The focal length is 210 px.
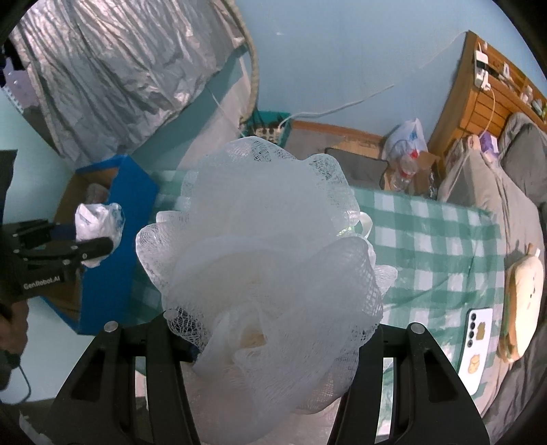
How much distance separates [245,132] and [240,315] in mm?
1331

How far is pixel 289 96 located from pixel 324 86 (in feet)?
0.79

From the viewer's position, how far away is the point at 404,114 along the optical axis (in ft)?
3.02

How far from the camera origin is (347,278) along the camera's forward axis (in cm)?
6.9

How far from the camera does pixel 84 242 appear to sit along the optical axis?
13.7 centimetres

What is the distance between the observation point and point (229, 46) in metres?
0.74

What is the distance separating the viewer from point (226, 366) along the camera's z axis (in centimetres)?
6.1

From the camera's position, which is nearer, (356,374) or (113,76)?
(356,374)

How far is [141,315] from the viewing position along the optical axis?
0.29m

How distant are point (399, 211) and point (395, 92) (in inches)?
39.58

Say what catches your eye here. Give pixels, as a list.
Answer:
- white phone (477,342)
- toast-shaped plush (523,301)
- white mesh bath pouf (263,260)
- bed (513,192)

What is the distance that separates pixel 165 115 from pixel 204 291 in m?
0.61

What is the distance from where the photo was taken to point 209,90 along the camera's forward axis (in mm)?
831

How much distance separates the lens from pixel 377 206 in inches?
11.74

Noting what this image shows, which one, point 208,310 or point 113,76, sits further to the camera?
point 113,76

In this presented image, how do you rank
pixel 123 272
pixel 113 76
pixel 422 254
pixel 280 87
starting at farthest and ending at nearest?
pixel 280 87
pixel 113 76
pixel 123 272
pixel 422 254

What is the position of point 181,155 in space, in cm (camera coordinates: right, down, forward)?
(-35.1, -27.4, 80.4)

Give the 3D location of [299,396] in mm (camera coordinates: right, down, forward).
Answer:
(12, 59, 52)
